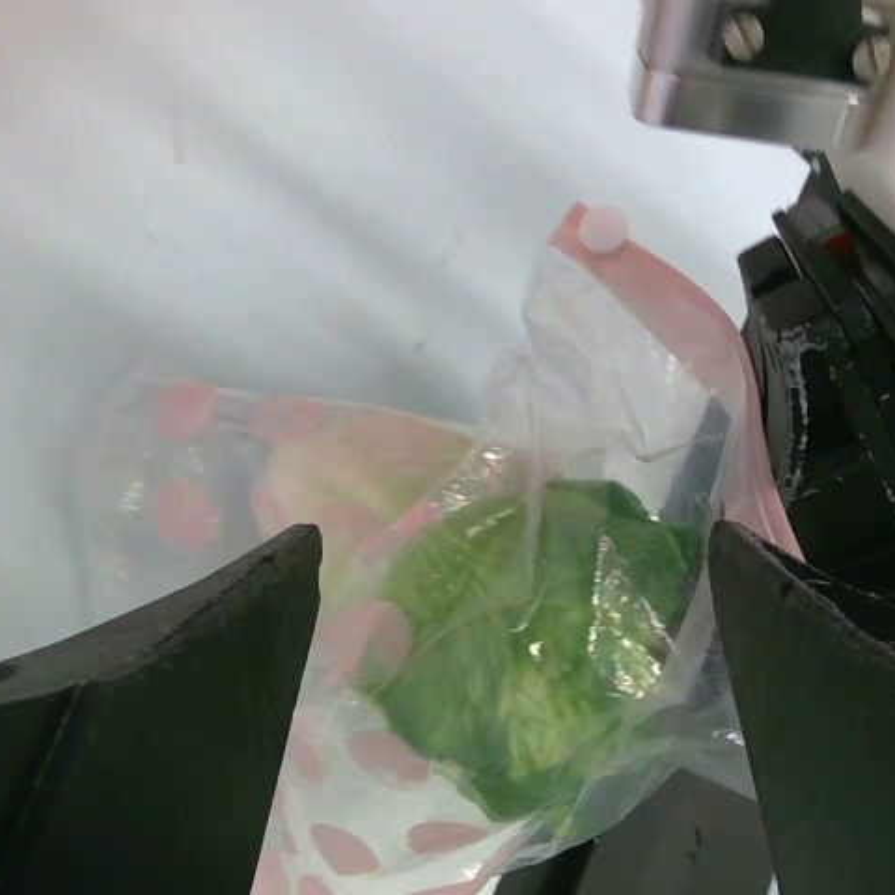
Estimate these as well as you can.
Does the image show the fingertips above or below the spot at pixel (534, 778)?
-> above
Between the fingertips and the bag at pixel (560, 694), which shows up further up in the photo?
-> the fingertips
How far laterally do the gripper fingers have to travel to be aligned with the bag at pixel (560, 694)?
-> 1.2cm right
